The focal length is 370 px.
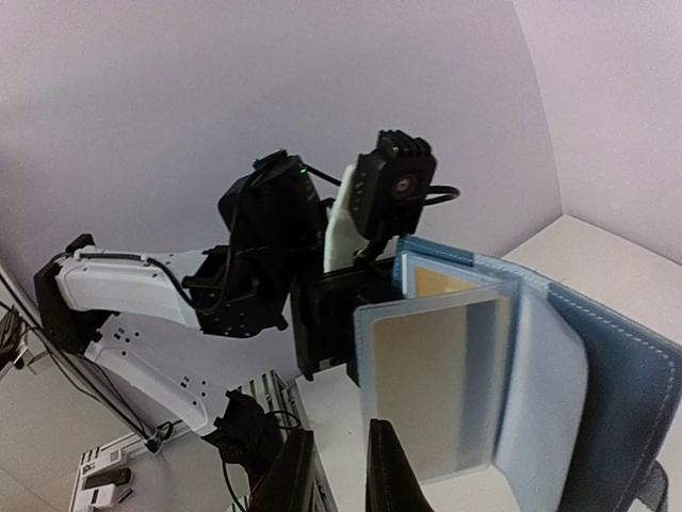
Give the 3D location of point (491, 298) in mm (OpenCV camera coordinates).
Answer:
(58, 15, 125)

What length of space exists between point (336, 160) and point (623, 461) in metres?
0.559

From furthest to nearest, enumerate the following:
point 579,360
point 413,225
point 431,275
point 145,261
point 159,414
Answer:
point 159,414
point 145,261
point 413,225
point 431,275
point 579,360

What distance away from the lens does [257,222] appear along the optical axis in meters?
0.258

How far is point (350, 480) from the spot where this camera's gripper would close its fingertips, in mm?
454

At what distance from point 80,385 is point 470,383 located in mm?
727

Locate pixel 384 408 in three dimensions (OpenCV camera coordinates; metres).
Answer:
(0.019, 0.056, 0.127)

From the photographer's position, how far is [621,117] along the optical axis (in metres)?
0.485

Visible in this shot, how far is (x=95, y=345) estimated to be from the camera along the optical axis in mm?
372

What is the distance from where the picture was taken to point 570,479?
3.63 inches

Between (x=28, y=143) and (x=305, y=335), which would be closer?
(x=305, y=335)

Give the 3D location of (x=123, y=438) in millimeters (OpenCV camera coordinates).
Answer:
(-485, 420, 679)

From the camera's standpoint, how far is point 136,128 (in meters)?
0.471

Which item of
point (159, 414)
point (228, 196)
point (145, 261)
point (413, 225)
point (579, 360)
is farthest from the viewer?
point (159, 414)

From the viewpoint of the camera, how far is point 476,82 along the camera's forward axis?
60.3 centimetres

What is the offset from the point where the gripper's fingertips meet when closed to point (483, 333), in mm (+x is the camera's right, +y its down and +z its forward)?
(56, -24, 33)

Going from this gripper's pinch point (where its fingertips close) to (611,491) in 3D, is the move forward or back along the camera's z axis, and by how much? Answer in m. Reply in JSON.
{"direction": "back", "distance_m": 0.018}

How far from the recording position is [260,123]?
1.725 ft

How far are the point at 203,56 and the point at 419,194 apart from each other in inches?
17.76

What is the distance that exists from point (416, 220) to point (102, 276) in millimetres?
305

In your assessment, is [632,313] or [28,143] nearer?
[28,143]

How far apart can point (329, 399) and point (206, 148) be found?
0.461m

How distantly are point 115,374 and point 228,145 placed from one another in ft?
1.546

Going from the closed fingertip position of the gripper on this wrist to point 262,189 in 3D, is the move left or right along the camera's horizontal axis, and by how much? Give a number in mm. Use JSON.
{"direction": "left", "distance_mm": 48}

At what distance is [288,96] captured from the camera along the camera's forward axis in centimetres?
52.3

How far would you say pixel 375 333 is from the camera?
0.118m

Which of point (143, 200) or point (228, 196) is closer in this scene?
point (228, 196)
